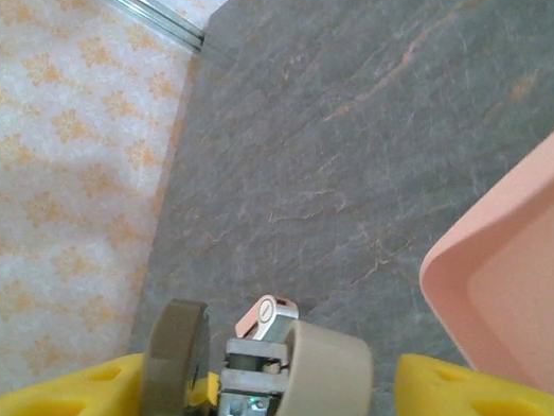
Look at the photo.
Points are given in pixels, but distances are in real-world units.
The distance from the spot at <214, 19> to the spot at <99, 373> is 30.4 inches.
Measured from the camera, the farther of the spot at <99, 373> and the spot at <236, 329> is the spot at <236, 329>.
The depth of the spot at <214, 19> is 29.6 inches.
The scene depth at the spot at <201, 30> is 32.3 inches.
